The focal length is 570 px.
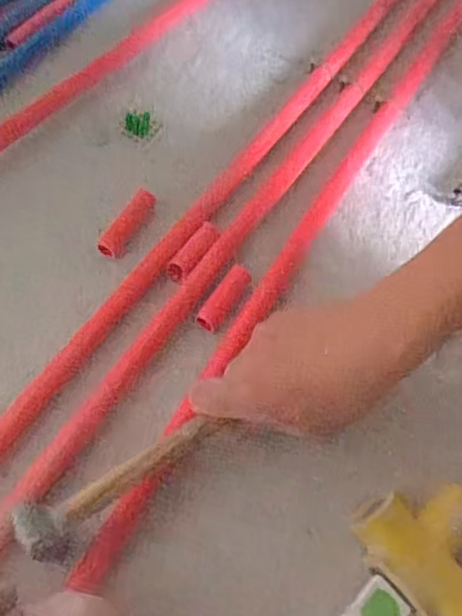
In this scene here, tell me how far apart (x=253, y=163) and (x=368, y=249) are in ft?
0.455

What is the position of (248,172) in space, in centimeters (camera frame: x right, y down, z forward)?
(1.7, -13.1, 55.1)

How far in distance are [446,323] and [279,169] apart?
0.257 metres

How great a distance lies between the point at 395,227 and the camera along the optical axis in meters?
0.559

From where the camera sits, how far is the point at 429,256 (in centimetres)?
38.1

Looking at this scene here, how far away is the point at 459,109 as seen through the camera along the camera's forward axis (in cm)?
63.1

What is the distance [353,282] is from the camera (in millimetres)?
532

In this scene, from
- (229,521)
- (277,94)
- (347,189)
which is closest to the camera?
(229,521)

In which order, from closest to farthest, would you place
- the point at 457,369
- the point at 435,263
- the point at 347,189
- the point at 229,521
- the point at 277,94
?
the point at 435,263 < the point at 229,521 < the point at 457,369 < the point at 347,189 < the point at 277,94

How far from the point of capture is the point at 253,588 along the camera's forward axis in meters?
0.419

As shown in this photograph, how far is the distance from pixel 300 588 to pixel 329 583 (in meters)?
0.021

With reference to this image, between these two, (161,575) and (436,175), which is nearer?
(161,575)

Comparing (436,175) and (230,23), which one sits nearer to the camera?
(436,175)

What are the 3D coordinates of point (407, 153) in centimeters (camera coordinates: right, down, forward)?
(18.2, -16.0, 59.5)

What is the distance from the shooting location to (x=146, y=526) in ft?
1.383

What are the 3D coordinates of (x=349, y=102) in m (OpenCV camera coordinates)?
(0.127, -0.220, 0.610)

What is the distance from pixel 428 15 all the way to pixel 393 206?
26.8cm

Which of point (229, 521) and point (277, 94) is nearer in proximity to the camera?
point (229, 521)

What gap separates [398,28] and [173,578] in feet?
1.984

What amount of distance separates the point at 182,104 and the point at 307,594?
45.7 cm

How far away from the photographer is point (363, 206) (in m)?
0.561

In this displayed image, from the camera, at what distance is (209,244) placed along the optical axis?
19.99 inches

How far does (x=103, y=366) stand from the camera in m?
0.461
